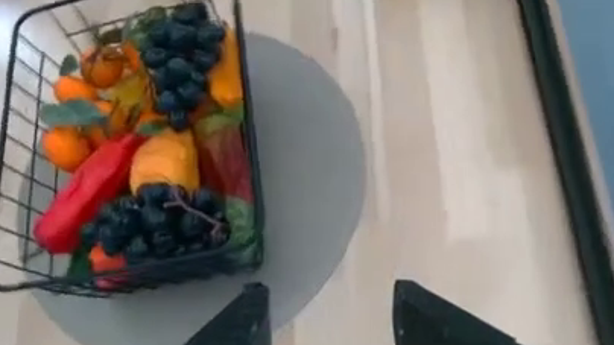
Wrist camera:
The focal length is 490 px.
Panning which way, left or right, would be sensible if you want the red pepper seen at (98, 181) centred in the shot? left
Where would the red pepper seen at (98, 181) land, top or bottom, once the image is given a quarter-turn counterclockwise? bottom
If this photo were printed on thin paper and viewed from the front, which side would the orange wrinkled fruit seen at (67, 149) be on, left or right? left
